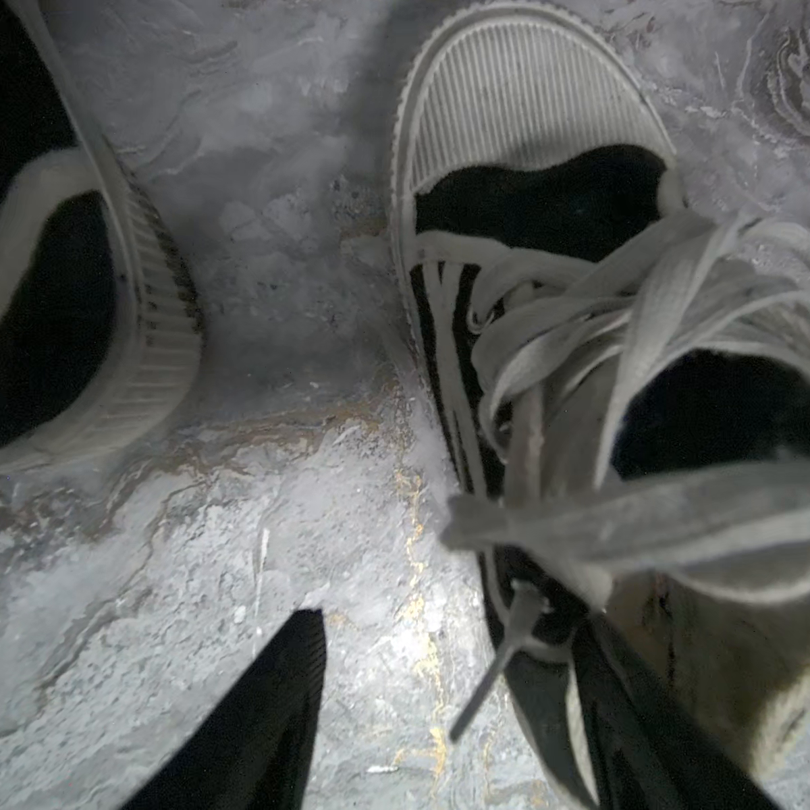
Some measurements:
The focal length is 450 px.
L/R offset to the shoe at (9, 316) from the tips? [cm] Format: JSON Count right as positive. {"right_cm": -8.7}
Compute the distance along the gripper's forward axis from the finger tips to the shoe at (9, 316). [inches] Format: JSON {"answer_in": 0.9}
